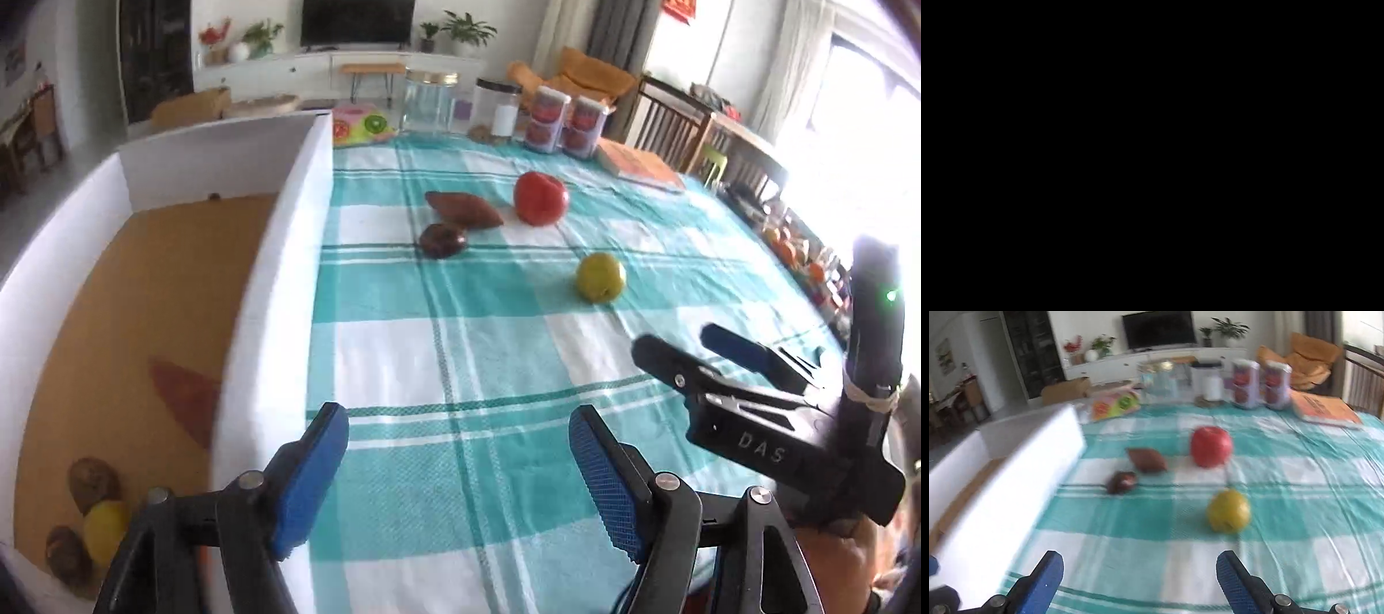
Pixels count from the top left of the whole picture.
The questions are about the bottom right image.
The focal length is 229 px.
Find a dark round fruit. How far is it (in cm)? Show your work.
Pixel: (1122, 481)
Endpoints: (1107, 482), (1136, 482)
Size in pixels = 1136 − 1107 = 29 px
Physical size ≈ 4.2 cm
Depth = focal length × physical size / size in pixels = 229 × 4.2 / 29 = 33.2 cm
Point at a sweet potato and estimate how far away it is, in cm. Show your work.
Pixel: (1145, 459)
Endpoints: (1146, 447), (1146, 473)
Size in pixels = 473 − 447 = 26 px
Physical size ≈ 3.9 cm
Depth = focal length × physical size / size in pixels = 229 × 3.9 / 26 = 34.4 cm
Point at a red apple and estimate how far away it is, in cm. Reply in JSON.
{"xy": [1211, 447], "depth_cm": 31.7}
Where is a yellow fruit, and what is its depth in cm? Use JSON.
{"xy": [1228, 510], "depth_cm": 22.7}
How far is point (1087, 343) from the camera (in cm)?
251.9
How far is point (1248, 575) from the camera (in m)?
0.085
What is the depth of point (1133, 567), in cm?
23.6
